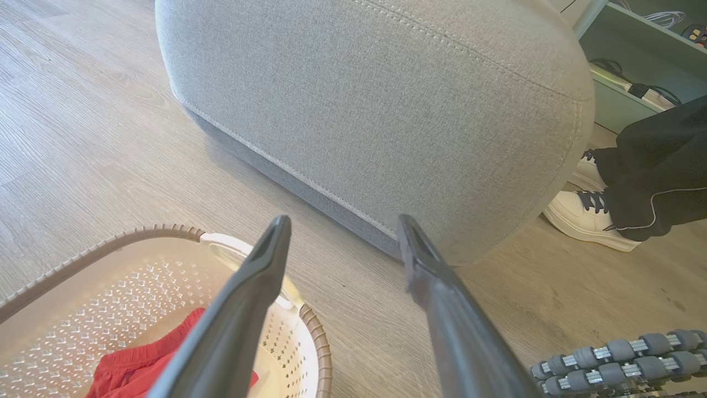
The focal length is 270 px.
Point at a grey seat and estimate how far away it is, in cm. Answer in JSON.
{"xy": [386, 111], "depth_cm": 26.7}
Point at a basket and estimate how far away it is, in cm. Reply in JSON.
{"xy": [83, 288], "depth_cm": 22.2}
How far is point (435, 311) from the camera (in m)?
0.073
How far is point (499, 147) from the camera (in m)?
0.239
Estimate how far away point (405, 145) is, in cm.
27.5
